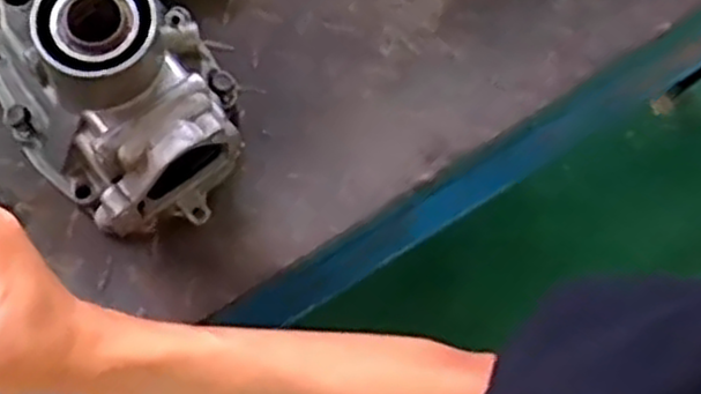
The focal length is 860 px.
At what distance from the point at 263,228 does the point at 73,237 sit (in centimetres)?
11.9

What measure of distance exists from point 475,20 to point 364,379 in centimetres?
27.1

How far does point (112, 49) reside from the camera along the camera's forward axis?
0.42 metres

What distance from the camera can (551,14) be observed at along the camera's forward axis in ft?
2.00

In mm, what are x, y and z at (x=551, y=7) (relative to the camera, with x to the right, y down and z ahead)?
(138, -132, 611)

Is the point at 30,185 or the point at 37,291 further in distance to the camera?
the point at 30,185

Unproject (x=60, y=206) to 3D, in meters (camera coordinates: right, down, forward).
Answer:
(-0.184, 0.007, 0.527)

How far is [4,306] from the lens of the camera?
0.36 metres

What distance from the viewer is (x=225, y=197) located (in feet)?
1.79

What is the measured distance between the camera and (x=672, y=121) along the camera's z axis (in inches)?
59.40

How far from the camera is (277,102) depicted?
1.848 feet

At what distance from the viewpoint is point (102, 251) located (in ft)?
1.71

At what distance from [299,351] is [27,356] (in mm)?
149

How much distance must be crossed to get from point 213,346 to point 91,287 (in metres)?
0.11

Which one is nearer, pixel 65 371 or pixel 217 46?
pixel 65 371

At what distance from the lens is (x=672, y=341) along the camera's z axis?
0.37 meters

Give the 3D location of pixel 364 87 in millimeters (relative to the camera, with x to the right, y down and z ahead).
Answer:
(9, -74, 579)

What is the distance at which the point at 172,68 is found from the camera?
466 mm

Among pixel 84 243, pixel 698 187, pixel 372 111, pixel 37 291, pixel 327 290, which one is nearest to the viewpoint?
pixel 37 291

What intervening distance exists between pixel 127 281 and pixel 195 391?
0.11 meters

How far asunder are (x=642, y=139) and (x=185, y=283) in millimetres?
1140

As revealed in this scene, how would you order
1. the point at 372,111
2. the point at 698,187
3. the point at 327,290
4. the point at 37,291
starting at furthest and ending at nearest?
the point at 698,187 → the point at 327,290 → the point at 372,111 → the point at 37,291

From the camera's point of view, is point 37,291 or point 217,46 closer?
point 37,291
